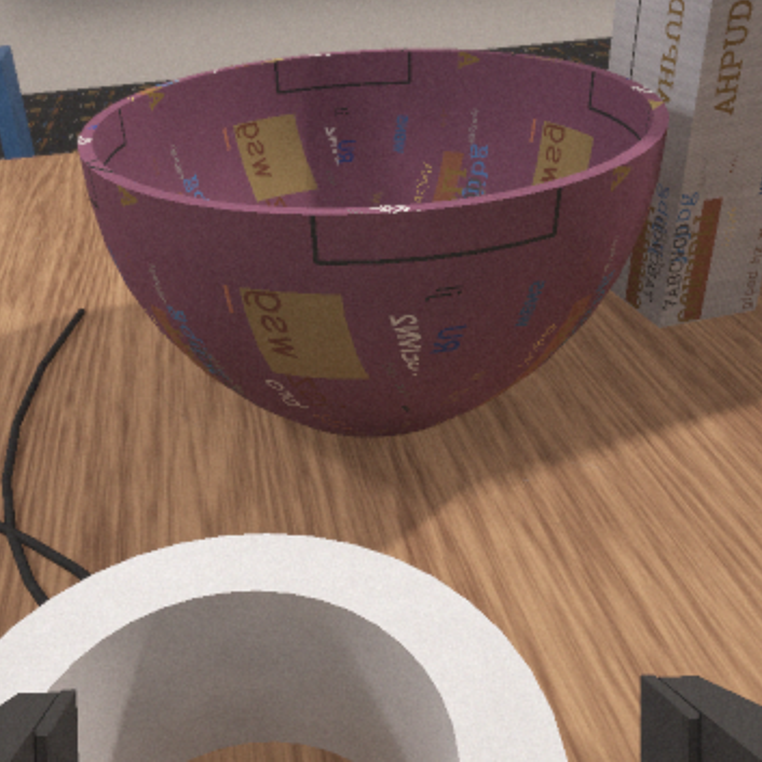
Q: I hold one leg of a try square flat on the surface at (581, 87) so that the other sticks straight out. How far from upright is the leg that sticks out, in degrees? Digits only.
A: 88
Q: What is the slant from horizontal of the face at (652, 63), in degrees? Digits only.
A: 90
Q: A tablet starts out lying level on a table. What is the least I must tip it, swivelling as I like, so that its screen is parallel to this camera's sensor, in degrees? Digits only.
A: 58
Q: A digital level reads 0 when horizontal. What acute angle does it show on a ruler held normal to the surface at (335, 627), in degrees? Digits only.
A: 0
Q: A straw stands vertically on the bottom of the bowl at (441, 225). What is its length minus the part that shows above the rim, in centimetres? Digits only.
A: 9.3
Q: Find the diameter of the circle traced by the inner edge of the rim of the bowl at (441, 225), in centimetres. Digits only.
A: 17.7
